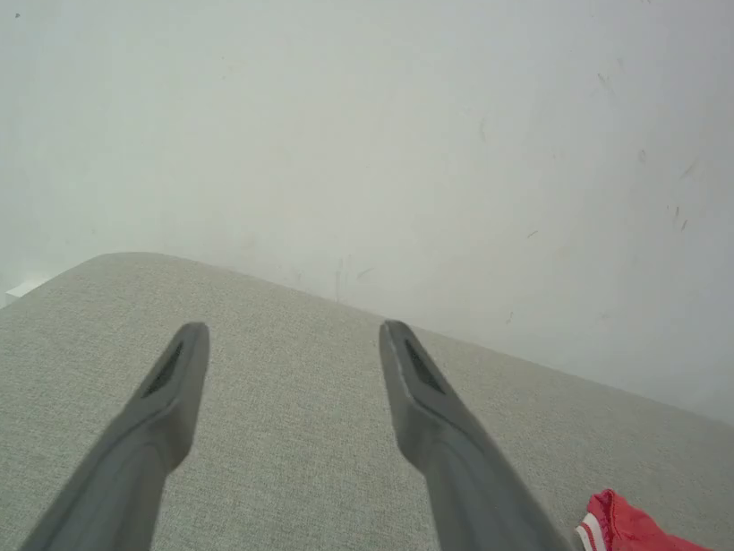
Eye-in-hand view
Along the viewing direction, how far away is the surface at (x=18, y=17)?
52.9 cm.
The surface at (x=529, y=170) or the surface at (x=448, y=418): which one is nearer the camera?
The surface at (x=448, y=418).
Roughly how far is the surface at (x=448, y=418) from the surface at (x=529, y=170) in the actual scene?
57.9 cm.
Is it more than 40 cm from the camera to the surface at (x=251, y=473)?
No.
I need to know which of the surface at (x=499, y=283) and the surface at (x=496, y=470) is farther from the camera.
The surface at (x=499, y=283).
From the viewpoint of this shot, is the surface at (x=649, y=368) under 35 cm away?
No.
